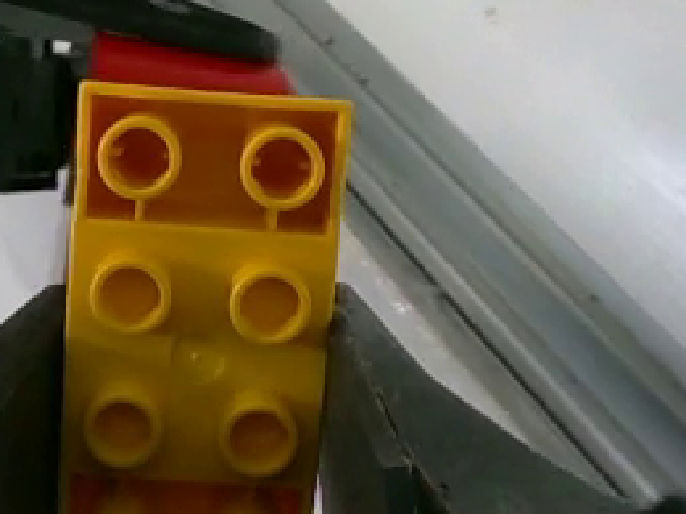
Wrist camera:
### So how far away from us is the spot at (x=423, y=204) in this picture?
Approx. 43.4 centimetres

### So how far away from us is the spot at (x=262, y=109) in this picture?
Approx. 12.0 centimetres

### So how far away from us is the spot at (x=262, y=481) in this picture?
Approx. 12.7 centimetres

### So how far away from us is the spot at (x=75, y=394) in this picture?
Approx. 12.0 centimetres

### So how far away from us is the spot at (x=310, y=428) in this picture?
Approx. 12.5 centimetres

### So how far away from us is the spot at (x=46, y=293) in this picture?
Approx. 13.2 centimetres

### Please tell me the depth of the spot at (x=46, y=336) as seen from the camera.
Approx. 11.8 centimetres

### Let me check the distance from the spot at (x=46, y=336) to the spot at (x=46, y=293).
Approx. 1.6 centimetres

